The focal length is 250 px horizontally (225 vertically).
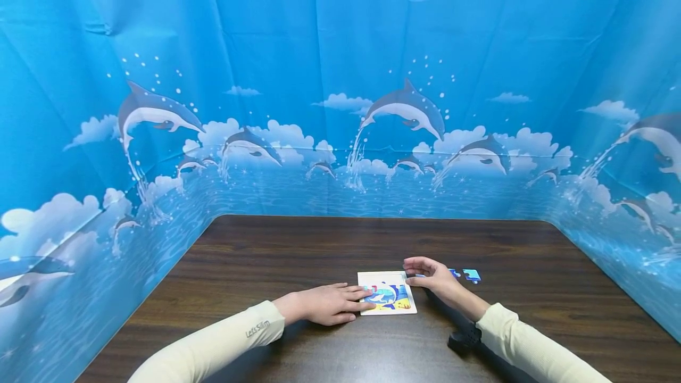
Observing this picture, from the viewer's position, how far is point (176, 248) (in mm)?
625

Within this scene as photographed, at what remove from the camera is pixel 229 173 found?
70.6 centimetres

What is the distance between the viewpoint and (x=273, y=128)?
61.7 cm

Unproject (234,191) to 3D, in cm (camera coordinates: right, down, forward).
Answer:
(-33.4, 0.3, 73.8)

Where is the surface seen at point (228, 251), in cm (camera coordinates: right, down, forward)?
(-30.7, 17.4, 64.5)

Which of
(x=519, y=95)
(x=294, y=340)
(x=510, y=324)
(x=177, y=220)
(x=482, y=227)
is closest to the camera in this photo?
(x=510, y=324)

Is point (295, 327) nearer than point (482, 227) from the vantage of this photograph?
Yes

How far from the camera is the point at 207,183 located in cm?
70.7

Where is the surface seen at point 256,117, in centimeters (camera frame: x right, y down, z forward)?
(-22.1, -19.8, 60.5)

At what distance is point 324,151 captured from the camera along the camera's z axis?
0.64 m

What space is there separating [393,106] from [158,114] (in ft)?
1.68

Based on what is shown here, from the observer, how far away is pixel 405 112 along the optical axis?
574 millimetres

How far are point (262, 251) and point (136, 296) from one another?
258 millimetres

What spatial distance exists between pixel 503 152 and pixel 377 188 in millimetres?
323

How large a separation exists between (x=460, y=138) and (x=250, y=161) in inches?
21.13

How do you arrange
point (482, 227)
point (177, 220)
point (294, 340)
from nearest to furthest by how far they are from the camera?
point (294, 340)
point (177, 220)
point (482, 227)

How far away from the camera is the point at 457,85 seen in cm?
53.1

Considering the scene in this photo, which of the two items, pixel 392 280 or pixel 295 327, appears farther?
pixel 392 280

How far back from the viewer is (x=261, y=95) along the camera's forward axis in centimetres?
57.3

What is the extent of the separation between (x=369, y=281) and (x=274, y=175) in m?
0.40

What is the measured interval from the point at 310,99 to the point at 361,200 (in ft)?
1.09

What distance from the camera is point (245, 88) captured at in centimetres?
56.6

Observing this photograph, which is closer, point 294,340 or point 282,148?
point 294,340
